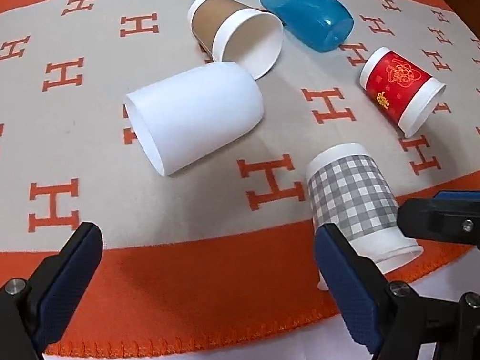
**In the robot's view, is the white cup at (183, 116) narrower than 0.1 m?**
yes

**Which way does the red paper cup at (405, 92) need to move, left or right, to be horizontally centred in the photo?**
left

**I need the red paper cup at (405, 92) at the white cup at (183, 116). Do I move it left or right in the picture?**
left

